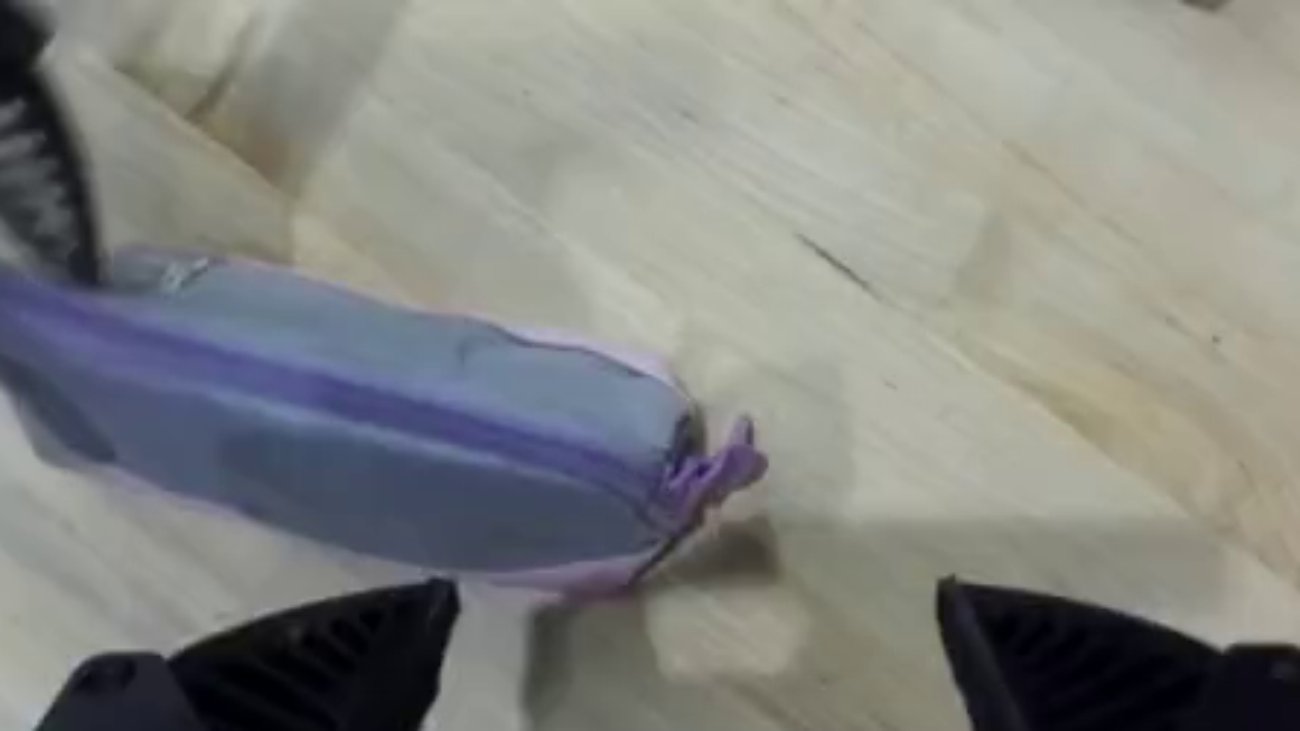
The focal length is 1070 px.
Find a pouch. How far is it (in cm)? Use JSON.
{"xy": [477, 448], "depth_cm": 27.2}
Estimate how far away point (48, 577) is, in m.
0.372
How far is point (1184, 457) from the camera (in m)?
0.349
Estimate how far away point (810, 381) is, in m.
0.357
